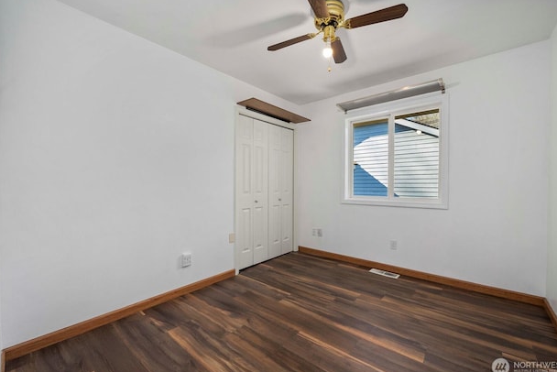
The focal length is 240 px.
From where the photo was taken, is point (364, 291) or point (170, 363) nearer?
point (170, 363)

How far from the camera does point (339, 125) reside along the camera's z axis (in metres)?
3.58

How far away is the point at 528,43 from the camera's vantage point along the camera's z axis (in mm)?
2199

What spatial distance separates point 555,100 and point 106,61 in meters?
3.85

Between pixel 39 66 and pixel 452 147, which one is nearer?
pixel 39 66

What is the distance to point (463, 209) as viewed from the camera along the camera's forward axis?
258 centimetres

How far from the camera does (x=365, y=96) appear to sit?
10.6 ft

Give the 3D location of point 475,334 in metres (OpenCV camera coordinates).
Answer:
(1.51, 1.14, 1.78)

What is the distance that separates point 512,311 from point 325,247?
6.96 ft

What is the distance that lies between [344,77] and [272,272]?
8.77 feet

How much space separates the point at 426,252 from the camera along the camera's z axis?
281 cm

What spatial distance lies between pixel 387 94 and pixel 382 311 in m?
2.47

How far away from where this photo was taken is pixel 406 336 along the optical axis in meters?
1.77

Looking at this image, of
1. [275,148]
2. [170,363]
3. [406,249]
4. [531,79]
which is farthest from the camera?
[275,148]

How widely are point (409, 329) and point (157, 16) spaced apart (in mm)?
3228

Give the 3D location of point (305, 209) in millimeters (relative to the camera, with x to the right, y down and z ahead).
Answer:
(460, 393, 3970)

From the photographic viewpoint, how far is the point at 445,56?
2460mm

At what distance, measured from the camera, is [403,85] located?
2.98 metres

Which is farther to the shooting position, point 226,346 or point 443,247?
point 443,247

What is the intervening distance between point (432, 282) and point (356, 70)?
8.72ft

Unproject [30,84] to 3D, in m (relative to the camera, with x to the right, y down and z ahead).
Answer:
(-1.72, -0.70, 1.67)

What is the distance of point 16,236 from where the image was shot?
1620 mm

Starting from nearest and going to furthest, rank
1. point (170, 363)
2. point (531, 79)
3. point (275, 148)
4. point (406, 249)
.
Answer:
point (170, 363), point (531, 79), point (406, 249), point (275, 148)
